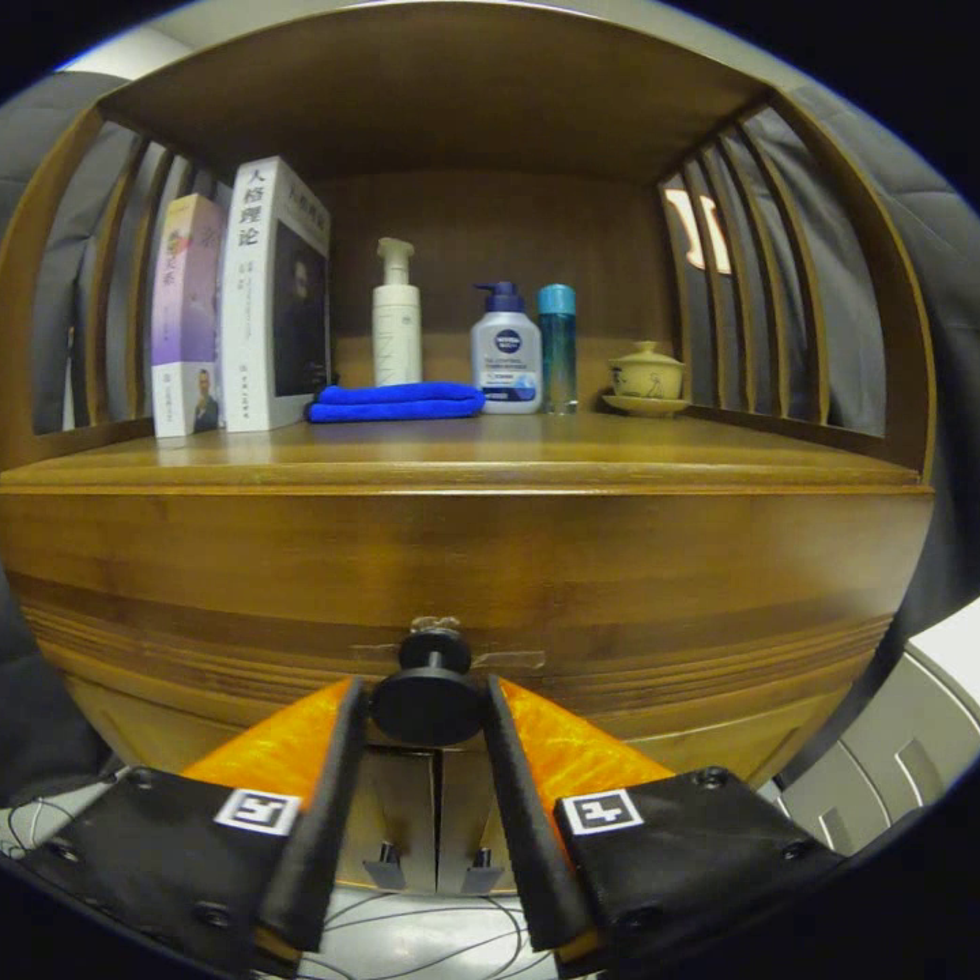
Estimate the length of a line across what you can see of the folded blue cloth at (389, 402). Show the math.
Physical size ≈ 13.6 cm
Opposite edges: (309, 406), (484, 398)
Apparent size = √((484 − 309)² + (406 − 398)²) = 175 px
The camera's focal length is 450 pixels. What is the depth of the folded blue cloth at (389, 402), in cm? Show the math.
Depth = focal length × physical size / apparent size = 450 × 13.6 / 175 = 35.0 cm
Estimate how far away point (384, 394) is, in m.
0.331
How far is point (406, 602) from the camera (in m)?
0.164
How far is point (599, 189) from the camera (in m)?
0.393
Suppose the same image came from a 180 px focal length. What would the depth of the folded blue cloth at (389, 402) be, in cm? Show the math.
Depth = focal length × physical size / apparent size = 180 × 13.6 / 175 = 14.0 cm
